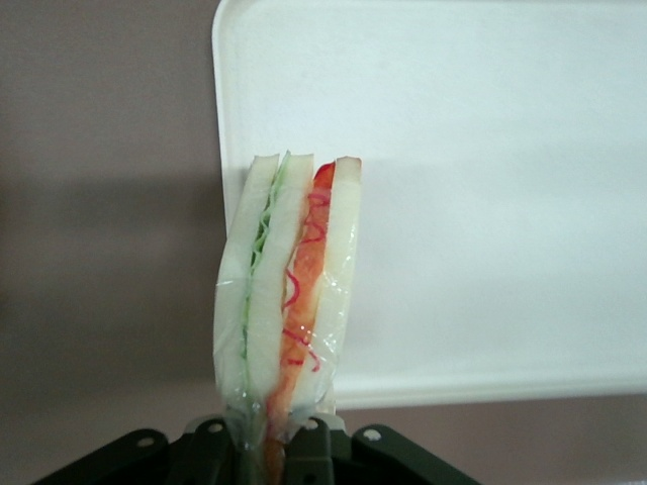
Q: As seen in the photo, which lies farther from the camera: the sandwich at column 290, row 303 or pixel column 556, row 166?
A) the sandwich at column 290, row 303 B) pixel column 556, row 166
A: B
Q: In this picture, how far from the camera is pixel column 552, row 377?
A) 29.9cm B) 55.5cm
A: A
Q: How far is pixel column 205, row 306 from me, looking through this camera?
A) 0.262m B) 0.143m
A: A
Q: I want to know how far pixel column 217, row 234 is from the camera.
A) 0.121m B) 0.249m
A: B
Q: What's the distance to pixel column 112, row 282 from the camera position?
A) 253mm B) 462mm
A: A
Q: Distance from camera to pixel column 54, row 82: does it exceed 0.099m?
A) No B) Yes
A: B
